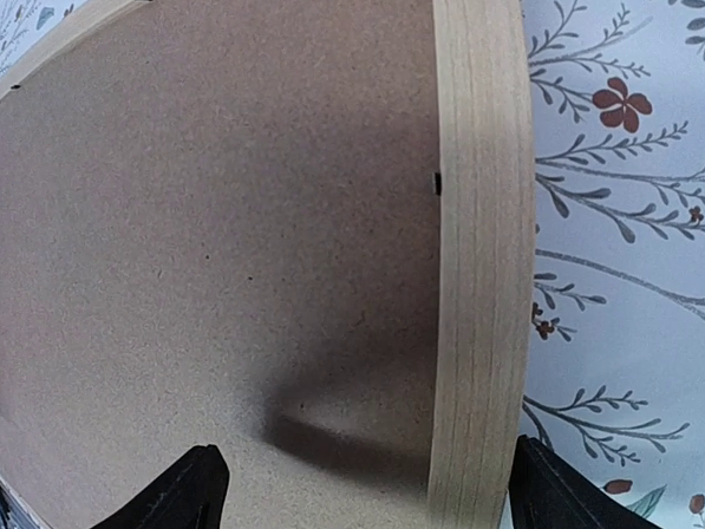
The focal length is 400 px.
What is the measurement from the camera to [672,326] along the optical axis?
78mm

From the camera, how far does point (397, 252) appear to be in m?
0.100

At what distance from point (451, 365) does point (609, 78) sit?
0.267 ft

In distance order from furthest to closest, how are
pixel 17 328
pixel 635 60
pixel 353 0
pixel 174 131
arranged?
pixel 17 328
pixel 174 131
pixel 353 0
pixel 635 60

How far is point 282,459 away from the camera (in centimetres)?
11.5

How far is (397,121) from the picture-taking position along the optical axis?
0.320ft

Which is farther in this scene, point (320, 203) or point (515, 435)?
point (320, 203)

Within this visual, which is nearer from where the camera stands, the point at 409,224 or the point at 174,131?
the point at 409,224

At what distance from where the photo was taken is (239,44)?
0.110 m

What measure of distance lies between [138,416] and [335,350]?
0.097 meters

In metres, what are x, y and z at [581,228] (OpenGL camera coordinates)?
(0.055, 0.009, -0.086)

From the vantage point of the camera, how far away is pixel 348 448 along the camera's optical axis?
108 mm

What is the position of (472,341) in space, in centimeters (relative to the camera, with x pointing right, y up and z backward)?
(2.7, -1.8, -8.8)

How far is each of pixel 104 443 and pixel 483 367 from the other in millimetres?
174

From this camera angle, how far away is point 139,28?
0.399ft

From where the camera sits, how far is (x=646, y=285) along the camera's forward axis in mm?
80

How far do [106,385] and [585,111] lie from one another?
0.198 m

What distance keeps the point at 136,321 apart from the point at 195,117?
7.8 cm

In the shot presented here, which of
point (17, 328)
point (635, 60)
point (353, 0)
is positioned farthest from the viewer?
point (17, 328)

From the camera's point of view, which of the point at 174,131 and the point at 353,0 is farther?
the point at 174,131

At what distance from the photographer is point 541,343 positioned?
92 millimetres

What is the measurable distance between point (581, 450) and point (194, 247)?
0.131 m

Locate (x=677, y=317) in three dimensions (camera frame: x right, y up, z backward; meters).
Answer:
(0.081, -0.013, -0.077)
